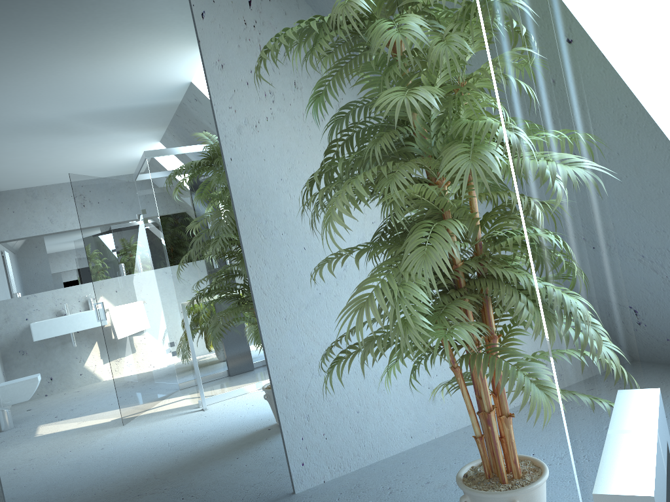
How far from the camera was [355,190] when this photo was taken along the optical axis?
1642 millimetres

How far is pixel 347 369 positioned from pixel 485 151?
161cm

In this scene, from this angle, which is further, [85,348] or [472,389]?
[472,389]

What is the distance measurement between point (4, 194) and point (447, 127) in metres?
1.72

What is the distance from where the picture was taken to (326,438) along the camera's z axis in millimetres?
2701

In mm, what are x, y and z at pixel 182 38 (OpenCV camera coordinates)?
(-680, -948, 2583)

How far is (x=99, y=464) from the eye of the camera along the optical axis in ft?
7.61

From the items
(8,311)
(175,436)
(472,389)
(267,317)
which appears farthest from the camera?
(472,389)

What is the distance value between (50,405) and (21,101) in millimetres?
1205

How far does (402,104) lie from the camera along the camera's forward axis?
176 cm

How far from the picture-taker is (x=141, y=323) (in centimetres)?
242

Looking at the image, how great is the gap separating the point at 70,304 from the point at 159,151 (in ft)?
2.42

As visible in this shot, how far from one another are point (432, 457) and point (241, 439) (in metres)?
0.89

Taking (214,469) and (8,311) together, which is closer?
(8,311)

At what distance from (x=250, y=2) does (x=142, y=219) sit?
1.14 metres

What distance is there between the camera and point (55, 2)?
2.38 m

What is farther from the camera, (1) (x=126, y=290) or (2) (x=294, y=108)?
(2) (x=294, y=108)

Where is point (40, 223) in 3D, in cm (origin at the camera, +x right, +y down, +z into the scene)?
(-117, -11, 230)

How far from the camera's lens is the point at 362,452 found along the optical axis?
109 inches

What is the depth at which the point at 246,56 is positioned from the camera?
2681mm

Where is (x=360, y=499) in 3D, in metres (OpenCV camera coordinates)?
(0.11, 1.04, 2.43)

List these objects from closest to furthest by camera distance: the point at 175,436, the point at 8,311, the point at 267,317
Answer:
the point at 8,311, the point at 175,436, the point at 267,317

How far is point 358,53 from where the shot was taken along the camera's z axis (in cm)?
288
